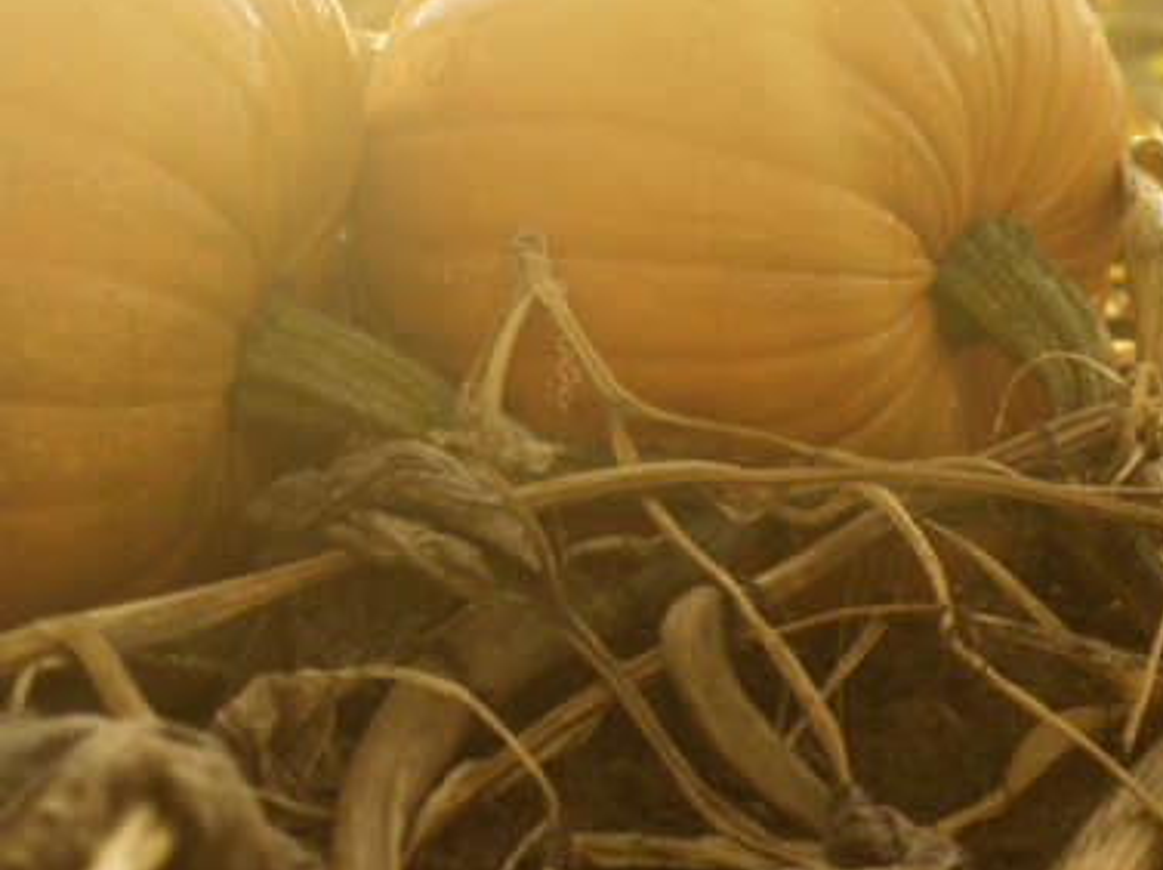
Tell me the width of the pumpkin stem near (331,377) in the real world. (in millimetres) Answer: 38mm
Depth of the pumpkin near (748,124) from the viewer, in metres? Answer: 1.152m
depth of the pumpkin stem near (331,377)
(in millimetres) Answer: 1119mm
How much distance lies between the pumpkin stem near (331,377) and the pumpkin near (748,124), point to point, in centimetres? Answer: 16.7cm
